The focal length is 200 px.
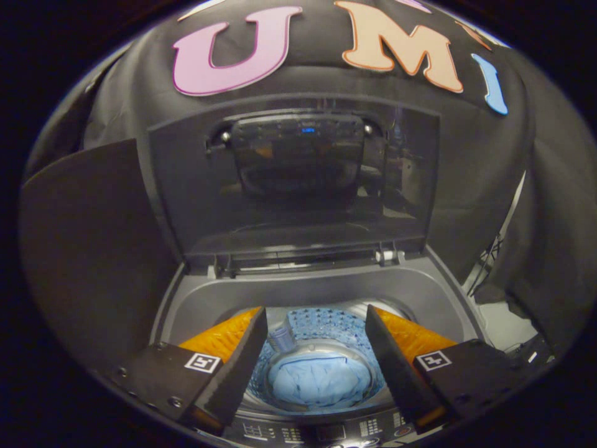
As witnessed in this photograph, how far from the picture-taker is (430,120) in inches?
7.16

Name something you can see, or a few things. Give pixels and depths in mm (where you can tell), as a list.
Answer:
- top-loading washing machine (322,289): 254 mm
- light blue garment (319,381)
- cable (493,247)

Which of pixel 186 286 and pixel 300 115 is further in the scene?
pixel 186 286

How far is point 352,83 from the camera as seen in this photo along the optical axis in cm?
30.3

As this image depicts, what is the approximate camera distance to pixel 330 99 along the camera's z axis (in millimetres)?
176

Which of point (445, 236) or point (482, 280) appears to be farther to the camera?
point (482, 280)

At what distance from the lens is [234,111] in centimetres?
18.2

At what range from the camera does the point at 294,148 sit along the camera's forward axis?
20.6cm

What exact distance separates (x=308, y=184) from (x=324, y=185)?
0.065ft

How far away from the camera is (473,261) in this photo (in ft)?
2.08

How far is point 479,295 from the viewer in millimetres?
936

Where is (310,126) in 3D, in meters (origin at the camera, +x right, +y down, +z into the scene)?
(0.009, -0.118, 0.190)

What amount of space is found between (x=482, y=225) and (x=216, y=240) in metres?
0.82

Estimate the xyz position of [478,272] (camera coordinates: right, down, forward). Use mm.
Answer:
(1199, 362, 931)

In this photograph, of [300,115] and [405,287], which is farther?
[405,287]

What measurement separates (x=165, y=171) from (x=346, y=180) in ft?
0.75

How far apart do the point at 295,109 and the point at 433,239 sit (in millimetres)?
587

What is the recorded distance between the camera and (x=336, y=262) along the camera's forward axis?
0.917ft
